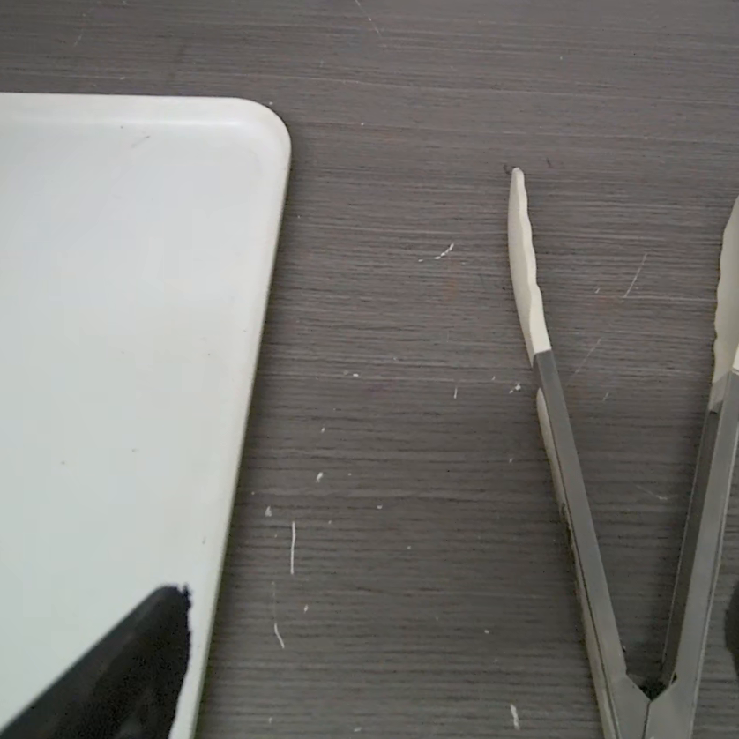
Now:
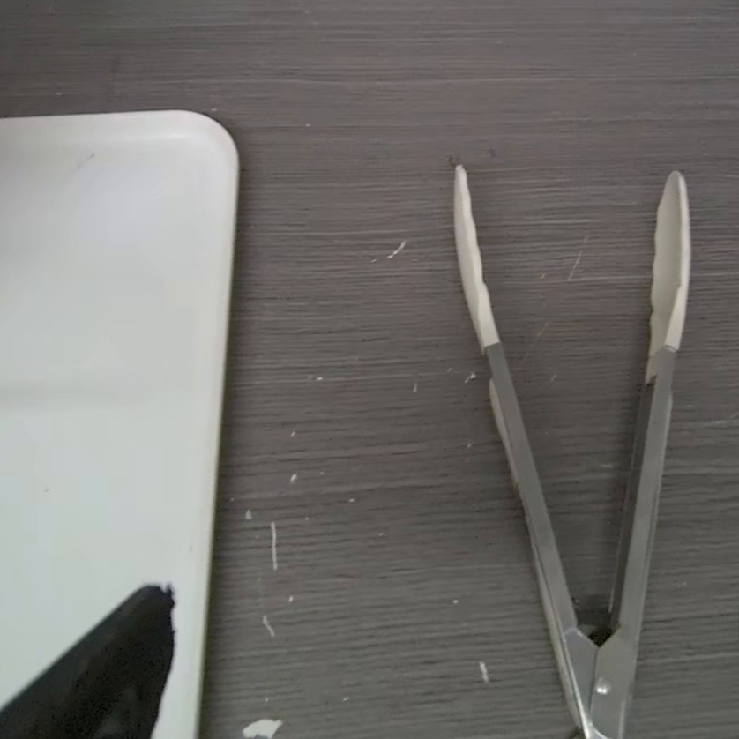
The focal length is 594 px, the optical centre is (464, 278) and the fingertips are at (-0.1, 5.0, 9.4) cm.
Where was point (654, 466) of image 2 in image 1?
[719, 500]
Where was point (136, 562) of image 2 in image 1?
[145, 550]
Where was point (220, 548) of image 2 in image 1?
[235, 544]
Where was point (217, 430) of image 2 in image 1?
[244, 416]
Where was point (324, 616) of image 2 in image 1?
[341, 632]
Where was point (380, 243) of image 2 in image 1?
[428, 244]
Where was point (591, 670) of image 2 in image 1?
[640, 727]
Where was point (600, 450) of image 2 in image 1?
[655, 479]
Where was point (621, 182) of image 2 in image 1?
[683, 203]
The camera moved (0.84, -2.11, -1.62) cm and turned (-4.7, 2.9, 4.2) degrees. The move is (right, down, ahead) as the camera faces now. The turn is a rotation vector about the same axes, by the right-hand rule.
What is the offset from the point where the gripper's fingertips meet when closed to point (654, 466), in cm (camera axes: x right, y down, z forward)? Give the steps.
Same point in image 1: (719, 500)
Lens distortion: small
Without the rotation = (719, 500) rotated by (4.7, -2.9, -4.2) degrees = (691, 425)
Parallax in y = 425 - 466 = -41 px
Pixels from centre = 425 - 278 = 147 px
Depth = (focal length × move down - pixels from centre × move ahead) / parallax = (594 × (-2.11) - 147 × (-1.62)) / (-41) = (-1253.34 - (-238.14)) / (-41) = -1015.2 / (-41) = 24.8 cm
Right of the camera ≈ 8.0 cm
Down from the camera ≈ 7.4 cm
From the fingertips = (right, down, depth) - fingertips = (8.0, 7.4, 24.8) - (-0.1, 5.0, 9.4) = (8.1, 2.4, 15.4) cm
Between the fingers? no
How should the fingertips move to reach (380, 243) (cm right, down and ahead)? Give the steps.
Same point in image 1: (428, 244)
Lens distortion: small
Without the rotation = (428, 244) rotated by (4.7, -2.9, -4.2) degrees = (393, 198)
Parallax in y = 198 - 243 = -45 px
Pixels from centre = 198 - 278 = -80 px
Depth = (focal length × move down - pixels from centre × move ahead) / parallax = (594 × (-2.11) - (-80) × (-1.62)) / (-45) = (-1253.34 - 129.6) / (-45) = -1382.94 / (-45) = 30.7 cm
Right of the camera = (x - centre x) × depth / focal length = (380 - 464) × 30.7 / 594 = -4.3 cm
Down from the camera = (y - centre y) × depth / focal length = (243 - 278) × 30.7 / 594 = -1.8 cm
From the fingertips = (right, down, depth) - fingertips = (-4.3, -1.8, 30.7) - (-0.1, 5.0, 9.4) = (-4.2, -6.8, 21.3) cm
Between the fingers? no
